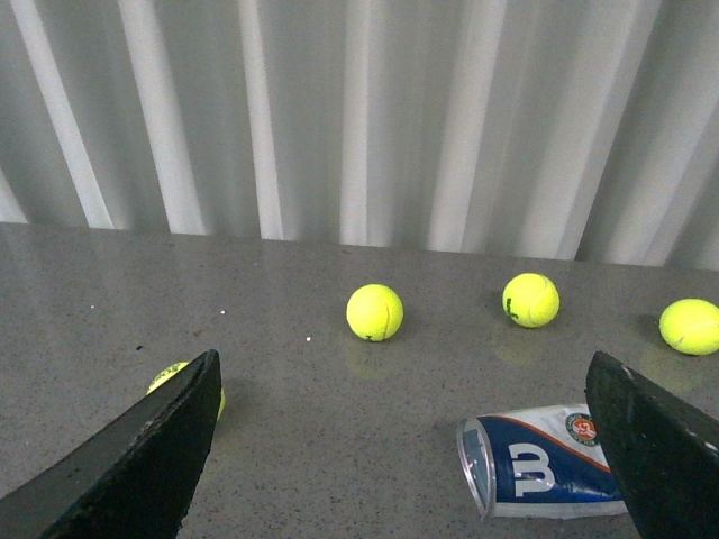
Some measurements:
Aligning the fingers with the can near column 533, row 460, as seen in the wrist camera, takes a vertical move of 22 centimetres down.
The forward offset of the can near column 533, row 460 from the gripper's fingertips along the gripper's axis is 15 centimetres.
